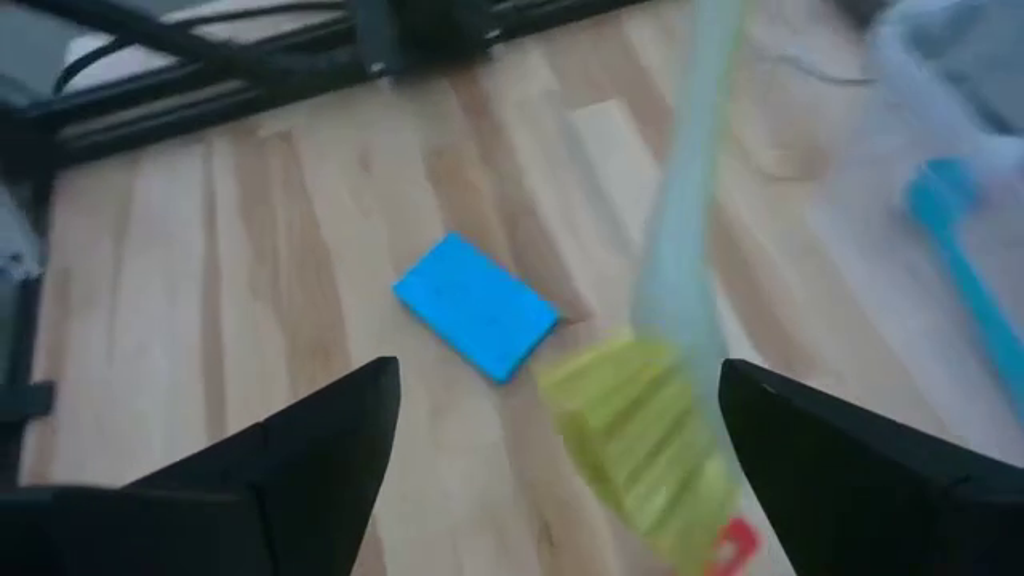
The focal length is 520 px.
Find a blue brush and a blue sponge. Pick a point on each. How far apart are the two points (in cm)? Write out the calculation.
Blue brush: pixel (944, 189), depth ≈ 33.2 cm
Blue sponge: pixel (482, 309), depth ≈ 35.9 cm
Offset in the image plane ≈ 31.2 cm
Depth offset = 35.9 − 33.2 = 2.7 cm
Distance = √(offset in the image plane² + depth offset²) = √(31.2² + 2.7²) = 31.3 cm
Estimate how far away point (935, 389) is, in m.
0.319
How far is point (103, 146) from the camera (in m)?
0.462
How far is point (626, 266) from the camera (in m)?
0.378
